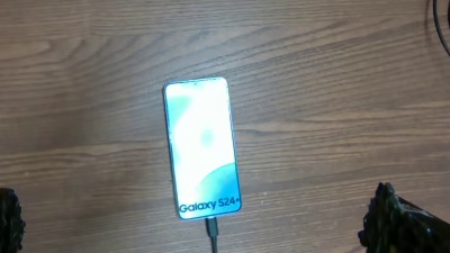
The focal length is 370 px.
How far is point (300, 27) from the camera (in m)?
0.472
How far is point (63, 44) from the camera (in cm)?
42.2
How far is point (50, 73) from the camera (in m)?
0.416
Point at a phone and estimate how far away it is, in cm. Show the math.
Location: (200, 129)
Edges: (194, 79), (210, 216)
Apparent size = sqrt((210 - 194)^2 + (216 - 79)^2) = 138 px
True size: about 15.8 cm
Depth = focal length * true size / apparent size = 370 * 15.8 / 138 = 42.4 cm
